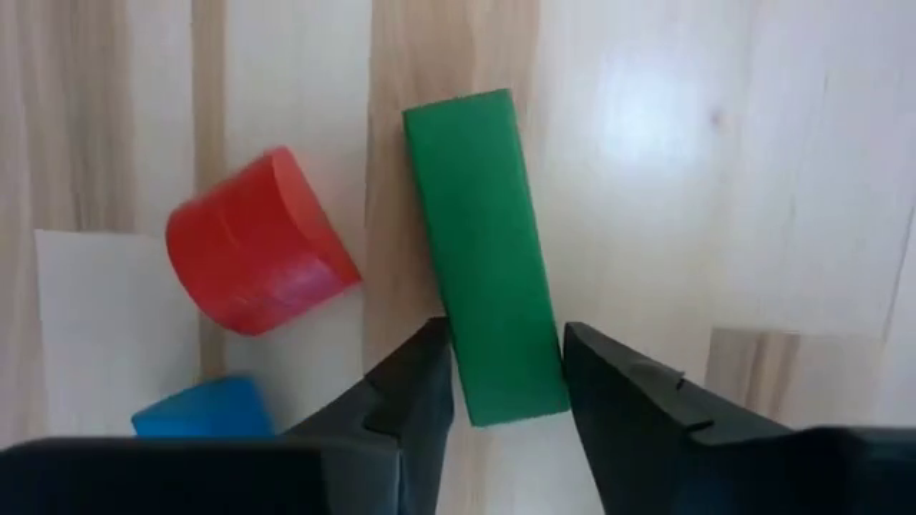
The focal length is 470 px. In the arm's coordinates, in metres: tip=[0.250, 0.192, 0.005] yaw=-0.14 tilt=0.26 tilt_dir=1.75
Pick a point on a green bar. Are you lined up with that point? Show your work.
Green bar: pixel (480, 251)
Where the gripper would land: (508, 339)
Error right in the image: about -0.006 m
Error up in the image: about 0.021 m
Image right, in the arm's axes = (cos(yaw), sin(yaw)) = (cos(-0.14), sin(-0.14)) = (0.990, -0.140)
Image up, in the arm's axes = (-sin(yaw), cos(yaw)) = (0.140, 0.990)
Move = error right * image right + error up * image up = -0.006 * (0.990, -0.140) + 0.021 * (0.140, 0.990) = (-0.003, 0.022) m
Goal = tip + move = (0.250, 0.192) + (-0.003, 0.022) = (0.247, 0.214) m
Length of the move = sqrt((-0.003)^2 + 0.022^2) = 0.022 m
Lined up (within 0.02 m)? 0.022 >= 0.02, so no
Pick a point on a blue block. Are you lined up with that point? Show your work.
Blue block: pixel (201, 408)
Where the gripper would land: (508, 339)
Error right in the image: about -0.072 m
Error up in the image: about -0.016 m
Image right, in the arm's axes = (cos(yaw), sin(yaw)) = (cos(-0.14), sin(-0.14)) = (0.990, -0.140)
Image up, in the arm's axes = (-sin(yaw), cos(yaw)) = (0.140, 0.990)
Move = error right * image right + error up * image up = -0.072 * (0.990, -0.140) + (-0.016) * (0.140, 0.990) = (-0.074, -0.006) m
Goal = tip + move = (0.250, 0.192) + (-0.074, -0.006) = (0.176, 0.186) m
Length of the move = sqrt((-0.074)^2 + (-0.006)^2) = 0.074 m
Lined up (within 0.02 m)? 0.074 >= 0.02, so no
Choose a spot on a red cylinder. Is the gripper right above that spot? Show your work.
Red cylinder: pixel (258, 239)
Where the gripper would land: (508, 339)
Error right in the image: about -0.054 m
Error up in the image: about 0.024 m
Image right, in the arm's axes = (cos(yaw), sin(yaw)) = (cos(-0.14), sin(-0.14)) = (0.990, -0.140)
Image up, in the arm's axes = (-sin(yaw), cos(yaw)) = (0.140, 0.990)
Move = error right * image right + error up * image up = -0.054 * (0.990, -0.140) + 0.024 * (0.140, 0.990) = (-0.050, 0.031) m
Goal = tip + move = (0.250, 0.192) + (-0.050, 0.031) = (0.200, 0.223) m
Length of the move = sqrt((-0.050)^2 + 0.031^2) = 0.059 m
Lined up (within 0.02 m)? 0.059 >= 0.02, so no
